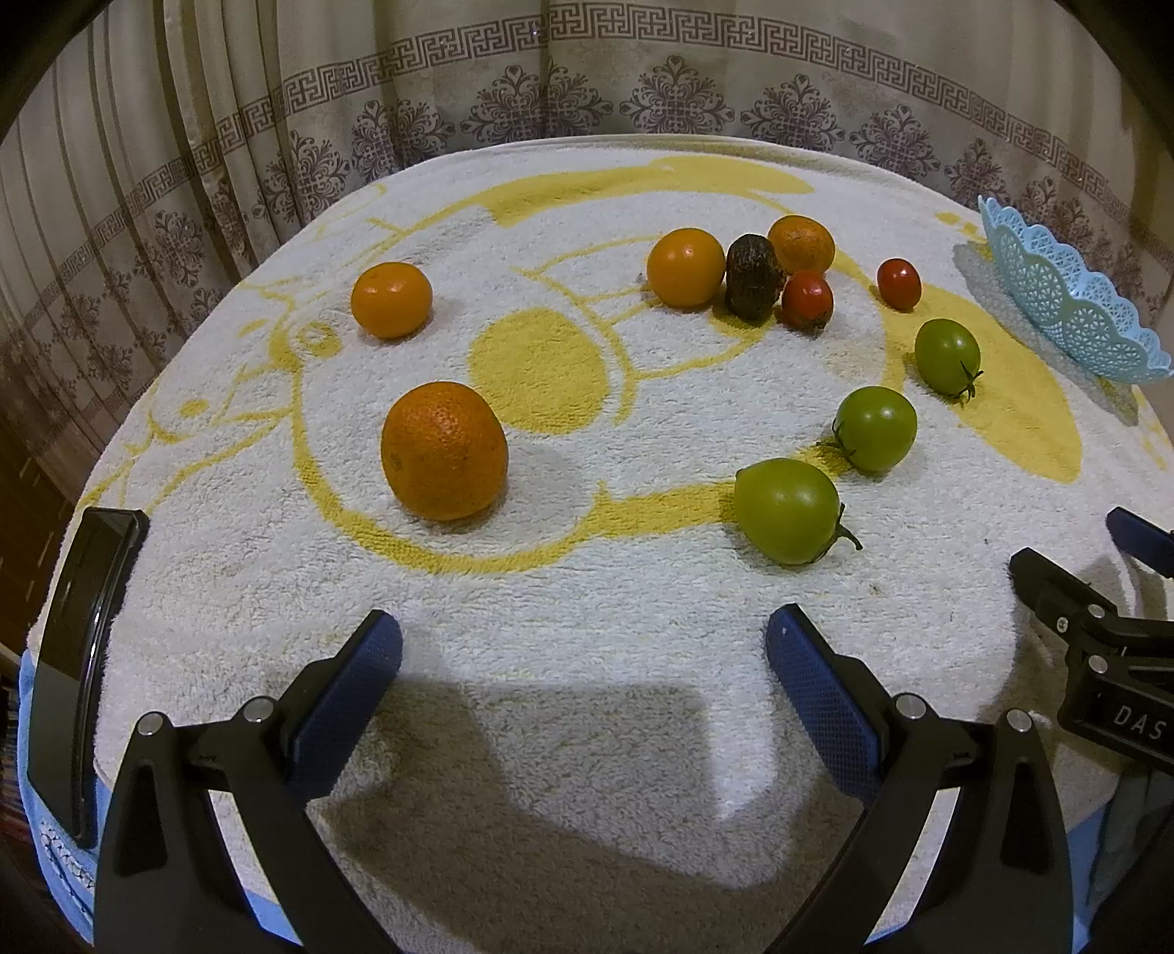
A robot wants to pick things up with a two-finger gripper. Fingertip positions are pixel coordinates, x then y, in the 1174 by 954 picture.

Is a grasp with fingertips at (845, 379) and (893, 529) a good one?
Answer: Yes

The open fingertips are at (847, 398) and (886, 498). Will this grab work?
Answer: Yes

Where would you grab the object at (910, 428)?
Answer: [[801, 393], [928, 500]]

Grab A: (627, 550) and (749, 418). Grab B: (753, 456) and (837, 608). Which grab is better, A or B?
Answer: B

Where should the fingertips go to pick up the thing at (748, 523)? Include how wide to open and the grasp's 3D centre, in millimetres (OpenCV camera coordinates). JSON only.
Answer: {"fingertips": [[721, 612], [813, 454]], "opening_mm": 63, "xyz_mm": [54, 11, 117]}

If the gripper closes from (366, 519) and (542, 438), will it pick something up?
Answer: Yes

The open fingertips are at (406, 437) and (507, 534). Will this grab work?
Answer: Yes

